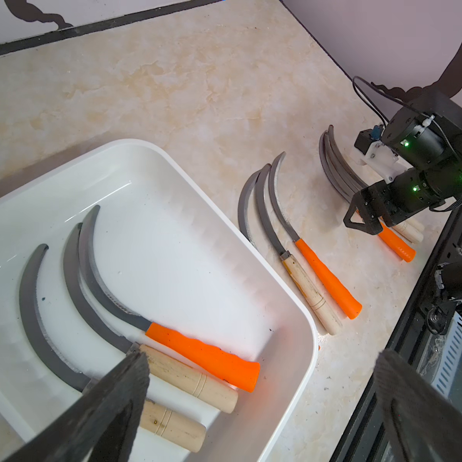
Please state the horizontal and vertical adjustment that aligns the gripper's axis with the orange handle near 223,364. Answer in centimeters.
4.2cm to the left, 20.1cm down

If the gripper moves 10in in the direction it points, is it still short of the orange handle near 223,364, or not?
No

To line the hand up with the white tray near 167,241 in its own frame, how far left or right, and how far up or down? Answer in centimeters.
12.6cm to the left, 9.8cm down

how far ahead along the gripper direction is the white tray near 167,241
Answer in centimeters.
24.6cm

